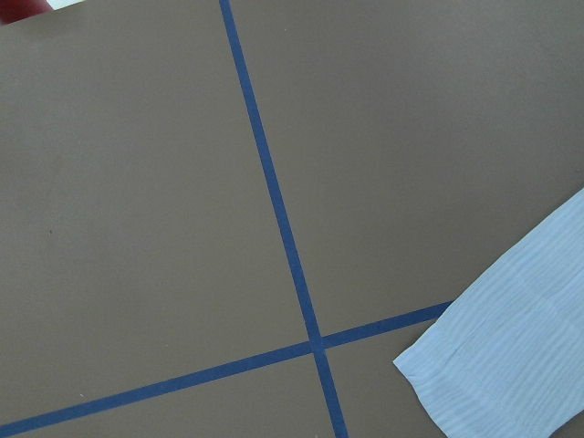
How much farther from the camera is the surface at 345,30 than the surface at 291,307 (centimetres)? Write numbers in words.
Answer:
Six centimetres.
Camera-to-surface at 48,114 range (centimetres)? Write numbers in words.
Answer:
Forty-two centimetres.
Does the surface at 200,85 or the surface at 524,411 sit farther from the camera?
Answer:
The surface at 200,85.
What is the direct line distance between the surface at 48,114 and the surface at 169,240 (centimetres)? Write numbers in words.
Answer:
Eighteen centimetres.
